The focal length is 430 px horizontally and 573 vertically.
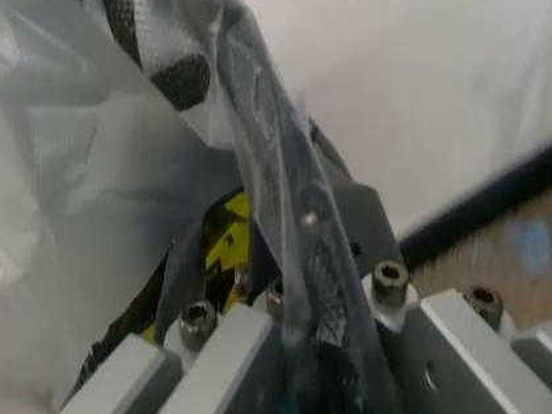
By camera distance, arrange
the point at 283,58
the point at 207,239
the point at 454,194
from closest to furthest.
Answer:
1. the point at 207,239
2. the point at 283,58
3. the point at 454,194

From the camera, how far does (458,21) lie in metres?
0.39

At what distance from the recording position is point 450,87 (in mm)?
421

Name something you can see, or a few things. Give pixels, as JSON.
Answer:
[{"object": "bag", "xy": [16, 159]}]

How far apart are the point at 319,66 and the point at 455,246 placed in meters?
0.25

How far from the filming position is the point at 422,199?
48.9cm

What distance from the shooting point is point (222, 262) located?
12.5cm

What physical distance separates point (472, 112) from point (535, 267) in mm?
148

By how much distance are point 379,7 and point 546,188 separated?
270mm

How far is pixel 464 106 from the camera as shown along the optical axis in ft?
1.42

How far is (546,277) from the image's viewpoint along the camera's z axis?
1.508 feet

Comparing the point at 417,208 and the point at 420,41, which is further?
the point at 417,208

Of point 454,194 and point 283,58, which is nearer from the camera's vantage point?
point 283,58

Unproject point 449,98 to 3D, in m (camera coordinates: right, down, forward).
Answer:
(0.172, -0.081, 0.427)

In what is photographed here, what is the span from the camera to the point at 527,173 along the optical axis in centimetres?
48.3

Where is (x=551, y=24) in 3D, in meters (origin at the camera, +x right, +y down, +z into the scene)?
(0.257, -0.128, 0.399)

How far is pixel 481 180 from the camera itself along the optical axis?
48.3 centimetres

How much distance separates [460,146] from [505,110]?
5.0 cm
